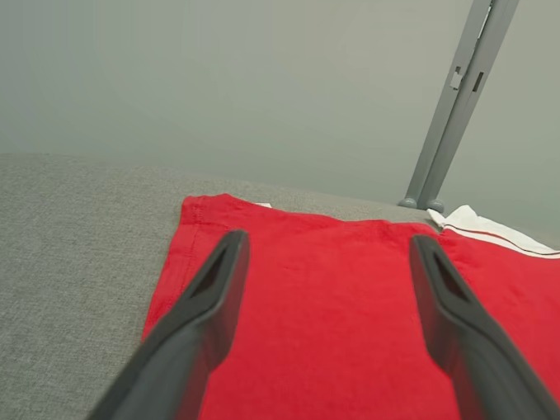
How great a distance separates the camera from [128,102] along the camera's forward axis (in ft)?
2.125

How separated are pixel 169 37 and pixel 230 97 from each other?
0.118 metres

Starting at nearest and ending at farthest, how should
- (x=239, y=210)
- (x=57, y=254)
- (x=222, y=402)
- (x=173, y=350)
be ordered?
(x=173, y=350), (x=222, y=402), (x=57, y=254), (x=239, y=210)

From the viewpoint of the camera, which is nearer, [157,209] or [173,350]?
[173,350]

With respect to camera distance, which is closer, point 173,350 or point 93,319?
point 173,350

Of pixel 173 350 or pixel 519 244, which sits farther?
pixel 519 244

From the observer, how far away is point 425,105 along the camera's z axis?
0.674 metres

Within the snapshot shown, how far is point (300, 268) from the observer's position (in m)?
0.304

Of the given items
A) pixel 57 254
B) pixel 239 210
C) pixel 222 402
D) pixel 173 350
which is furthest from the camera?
pixel 239 210

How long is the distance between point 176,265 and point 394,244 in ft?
0.611

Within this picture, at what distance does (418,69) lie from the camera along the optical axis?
0.644 metres

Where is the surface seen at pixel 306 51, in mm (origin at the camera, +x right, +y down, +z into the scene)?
(41, -238, 620)

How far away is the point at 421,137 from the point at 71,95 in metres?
0.567

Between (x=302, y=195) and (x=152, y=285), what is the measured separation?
0.653 ft

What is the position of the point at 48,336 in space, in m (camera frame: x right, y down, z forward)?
(-0.126, 0.069, 0.226)

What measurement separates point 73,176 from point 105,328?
19.4 centimetres

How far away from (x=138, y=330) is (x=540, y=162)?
76.7 cm

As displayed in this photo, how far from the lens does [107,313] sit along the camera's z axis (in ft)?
0.805

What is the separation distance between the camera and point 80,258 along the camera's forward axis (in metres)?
0.284

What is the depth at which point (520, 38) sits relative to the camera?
62.7cm

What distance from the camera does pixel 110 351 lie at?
22.2 centimetres

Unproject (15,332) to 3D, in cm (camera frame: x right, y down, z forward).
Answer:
(-14.3, 6.6, 22.6)

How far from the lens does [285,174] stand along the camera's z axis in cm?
72.1
